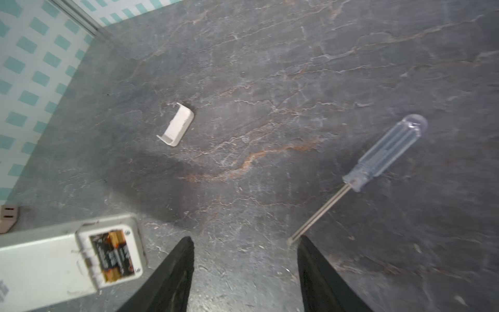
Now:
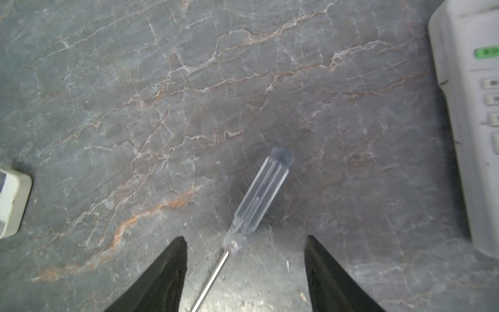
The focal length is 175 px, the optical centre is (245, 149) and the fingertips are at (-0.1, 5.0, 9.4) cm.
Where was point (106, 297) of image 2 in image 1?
[228, 202]
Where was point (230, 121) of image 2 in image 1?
[361, 95]
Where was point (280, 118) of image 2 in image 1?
[412, 98]
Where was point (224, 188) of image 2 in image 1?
[346, 144]
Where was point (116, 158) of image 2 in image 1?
[257, 110]
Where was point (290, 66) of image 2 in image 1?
[429, 60]
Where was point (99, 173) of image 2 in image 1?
[242, 118]
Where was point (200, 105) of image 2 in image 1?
[335, 82]
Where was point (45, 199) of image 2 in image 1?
[199, 129]
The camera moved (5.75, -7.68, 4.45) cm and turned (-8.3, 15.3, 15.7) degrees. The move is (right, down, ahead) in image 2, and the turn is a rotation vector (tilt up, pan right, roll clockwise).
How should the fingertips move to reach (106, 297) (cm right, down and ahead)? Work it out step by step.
Same point in image 1: (228, 202)
Lens distortion: small
Corrected for the turn = (228, 202) rotated by (8.3, -15.3, -15.7) degrees = (193, 187)
Shift in y = 187 - 297 = -110 px
Pixels from centre = 187 - 149 = 38 px
Depth = (focal length · move down - pixels from centre · move ahead) / shift = (175 · (-7.68) - 38 · 4.45) / (-110) = (-1344 - 169.1) / (-110) = -1513.1 / (-110) = 13.8 cm
Right of the camera ≈ -11.0 cm
Down from the camera ≈ 11.0 cm
Offset = (right, down, depth) - fingertips = (-11.0, 11.0, 13.8) - (-0.1, 5.0, 9.4) = (-10.9, 6.0, 4.4) cm
Between the fingers? no
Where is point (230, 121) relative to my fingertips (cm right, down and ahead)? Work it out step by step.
Same point in image 1: (361, 95)
Lens distortion: small
Corrected for the turn = (361, 95) rotated by (8.3, -15.3, -15.7) degrees = (288, 52)
Shift in y = 52 - 121 = -69 px
Pixels from centre = 52 - 149 = -97 px
Depth = (focal length · move down - pixels from centre · move ahead) / shift = (175 · (-7.68) - (-97) · 4.45) / (-69) = (-1344 - (-431.65)) / (-69) = -912.35 / (-69) = 13.2 cm
Right of the camera ≈ -1.1 cm
Down from the camera ≈ -1.9 cm
Offset = (right, down, depth) - fingertips = (-1.1, -1.9, 13.2) - (-0.1, 5.0, 9.4) = (-1.0, -6.9, 3.8) cm
Between the fingers? no
